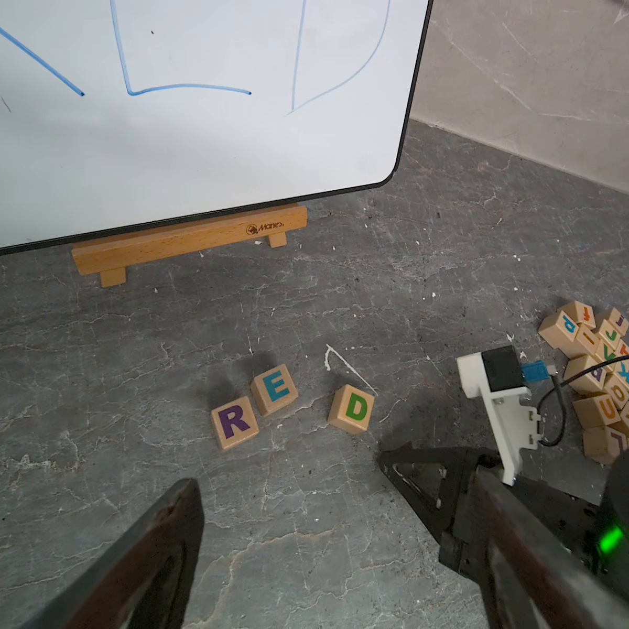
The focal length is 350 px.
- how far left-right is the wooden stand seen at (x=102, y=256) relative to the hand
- Best guess: 6.8 in left.
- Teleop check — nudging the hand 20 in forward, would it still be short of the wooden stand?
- no
